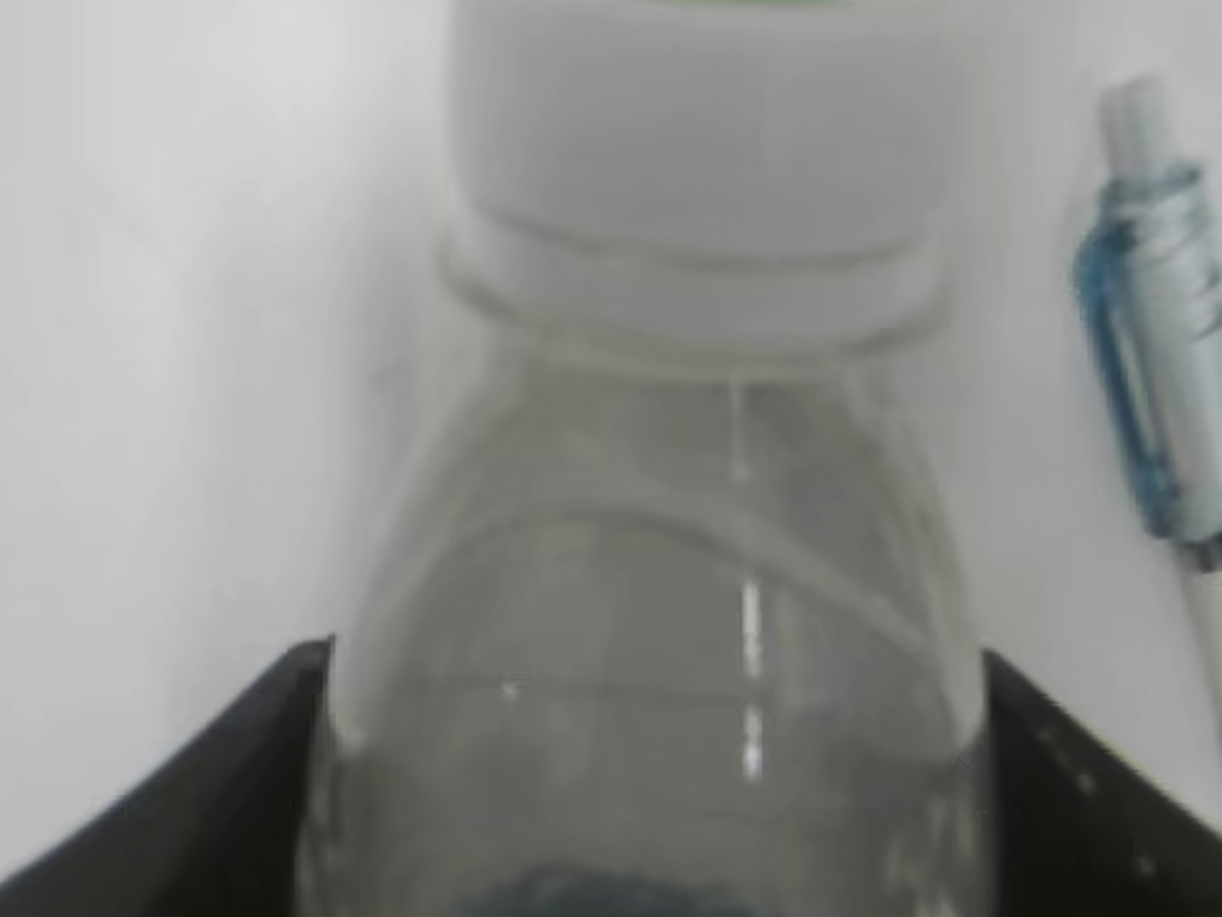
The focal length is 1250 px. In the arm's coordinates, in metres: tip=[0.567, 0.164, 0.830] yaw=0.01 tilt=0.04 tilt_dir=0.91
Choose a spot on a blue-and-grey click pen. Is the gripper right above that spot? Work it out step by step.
Blue-and-grey click pen: at (1152, 290)
Where the gripper would land: (623, 514)
Offset right in the picture ≈ 0.062 m
Offset up in the picture ≈ 0.033 m
Picture right, in the arm's axes = (cos(yaw), sin(yaw)) = (cos(0.01), sin(0.01)) = (1.000, 0.010)
Picture up, in the arm's axes = (-sin(yaw), cos(yaw)) = (-0.010, 1.000)
Move = offset right · picture right + offset up · picture up = 0.062 · (1.000, 0.010) + 0.033 · (-0.010, 1.000) = (0.062, 0.034) m
Goal = tip + move = (0.567, 0.164) + (0.062, 0.034) = (0.629, 0.198) m
Distance to move = √(0.062² + 0.034²) = 0.071 m
Lined up (within 0.02 m)? 0.071 ≥ 0.02, so no
